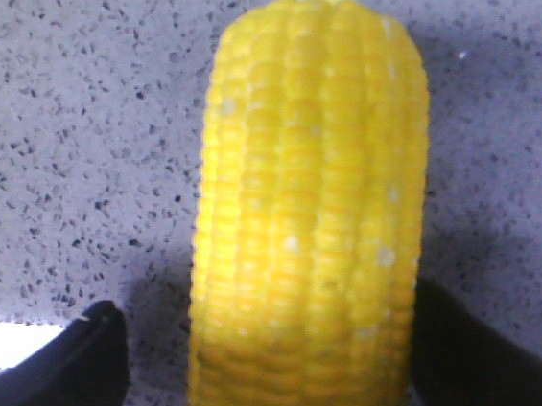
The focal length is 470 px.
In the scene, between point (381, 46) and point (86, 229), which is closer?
point (381, 46)

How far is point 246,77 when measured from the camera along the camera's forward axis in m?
0.095

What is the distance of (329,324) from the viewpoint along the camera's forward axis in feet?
0.290

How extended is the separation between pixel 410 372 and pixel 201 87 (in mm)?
92

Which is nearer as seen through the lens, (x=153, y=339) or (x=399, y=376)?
(x=399, y=376)

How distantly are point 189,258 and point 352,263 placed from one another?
0.058 meters

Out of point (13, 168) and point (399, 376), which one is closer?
point (399, 376)

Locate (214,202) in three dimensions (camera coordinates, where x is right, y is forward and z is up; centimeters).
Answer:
(-1.2, 9.7, 0.0)

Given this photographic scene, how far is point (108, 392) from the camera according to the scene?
10.7 cm

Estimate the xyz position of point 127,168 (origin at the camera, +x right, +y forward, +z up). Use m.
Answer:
(-0.041, 0.133, 0.010)

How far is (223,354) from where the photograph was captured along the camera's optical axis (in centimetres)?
9.2

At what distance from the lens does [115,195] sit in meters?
0.133

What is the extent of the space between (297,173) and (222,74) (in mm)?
30

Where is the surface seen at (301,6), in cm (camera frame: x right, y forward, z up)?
(0.6, 9.7, 4.0)

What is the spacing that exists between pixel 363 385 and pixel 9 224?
103 mm

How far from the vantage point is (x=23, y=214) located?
131 millimetres

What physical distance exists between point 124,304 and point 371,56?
92mm

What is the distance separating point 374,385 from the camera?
0.299ft

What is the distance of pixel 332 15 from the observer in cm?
9.4

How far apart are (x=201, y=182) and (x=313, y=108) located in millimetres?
31

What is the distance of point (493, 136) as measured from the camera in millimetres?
141
